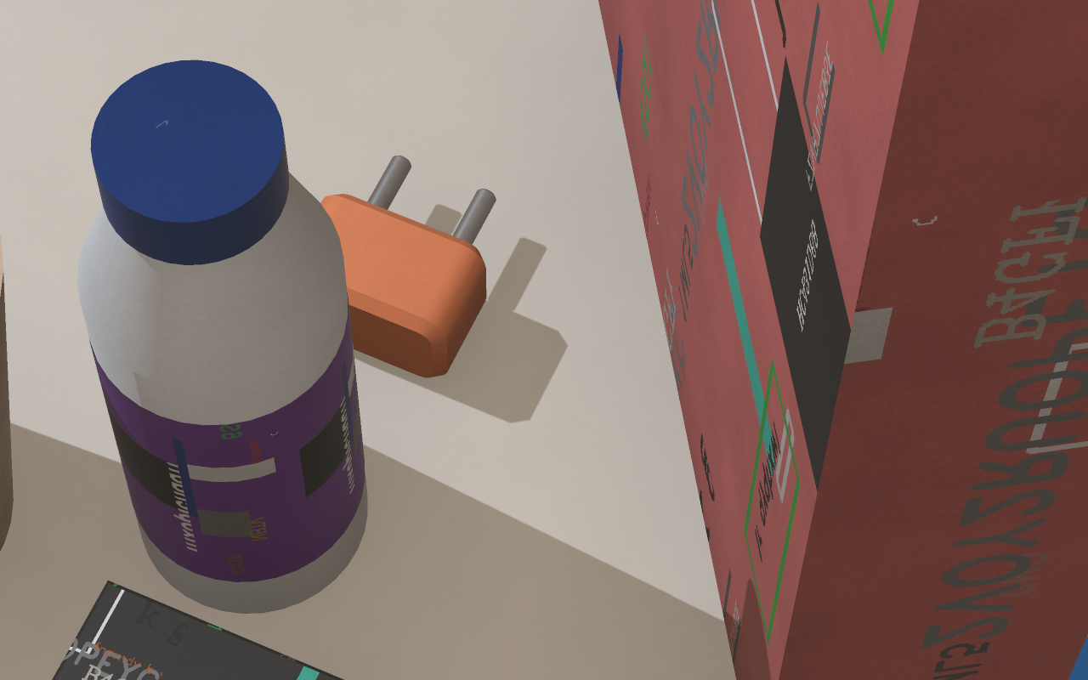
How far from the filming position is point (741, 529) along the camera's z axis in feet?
1.72

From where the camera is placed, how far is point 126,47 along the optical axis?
2.057ft

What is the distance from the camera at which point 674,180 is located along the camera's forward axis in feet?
1.80

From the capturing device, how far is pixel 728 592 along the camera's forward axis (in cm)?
55.2

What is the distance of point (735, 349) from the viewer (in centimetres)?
50.1

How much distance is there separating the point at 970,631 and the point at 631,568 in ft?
0.30

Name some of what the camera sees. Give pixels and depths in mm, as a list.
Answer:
- bottle (223, 342): 477 mm

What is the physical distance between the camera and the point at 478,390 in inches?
23.15

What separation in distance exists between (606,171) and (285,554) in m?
0.12

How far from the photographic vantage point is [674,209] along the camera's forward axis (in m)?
0.56

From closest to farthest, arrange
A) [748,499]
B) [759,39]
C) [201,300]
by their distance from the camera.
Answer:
[759,39], [201,300], [748,499]

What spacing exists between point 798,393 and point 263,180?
8.9 centimetres

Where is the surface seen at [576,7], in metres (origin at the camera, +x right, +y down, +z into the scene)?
(0.007, -0.071, 0.633)

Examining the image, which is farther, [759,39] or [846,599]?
[846,599]

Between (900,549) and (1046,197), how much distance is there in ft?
0.34

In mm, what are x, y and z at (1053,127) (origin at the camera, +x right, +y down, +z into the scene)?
(62, -26, 357)

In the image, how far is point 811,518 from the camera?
44.7 cm
